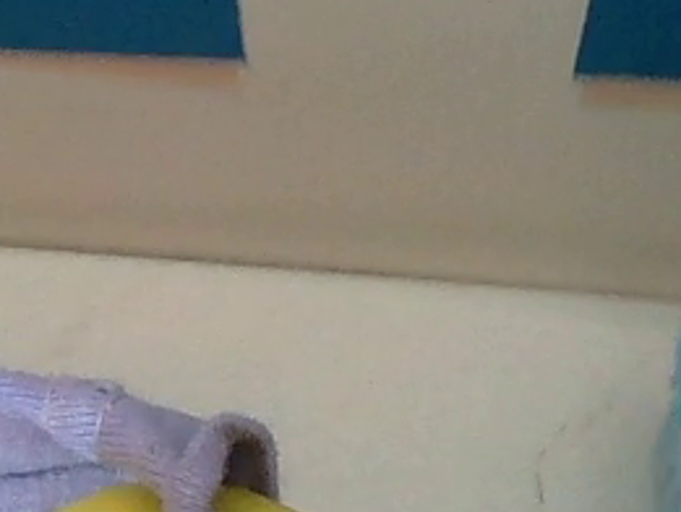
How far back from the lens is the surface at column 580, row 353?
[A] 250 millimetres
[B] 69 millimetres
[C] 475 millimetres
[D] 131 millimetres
C

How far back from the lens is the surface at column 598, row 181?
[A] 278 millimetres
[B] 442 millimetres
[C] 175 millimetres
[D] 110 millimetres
B

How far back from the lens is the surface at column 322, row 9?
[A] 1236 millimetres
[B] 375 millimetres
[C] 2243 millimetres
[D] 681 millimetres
B

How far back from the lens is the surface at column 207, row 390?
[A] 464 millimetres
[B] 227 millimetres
A

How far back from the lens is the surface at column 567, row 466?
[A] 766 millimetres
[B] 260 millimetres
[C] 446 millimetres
C

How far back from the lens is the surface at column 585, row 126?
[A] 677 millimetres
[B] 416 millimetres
B

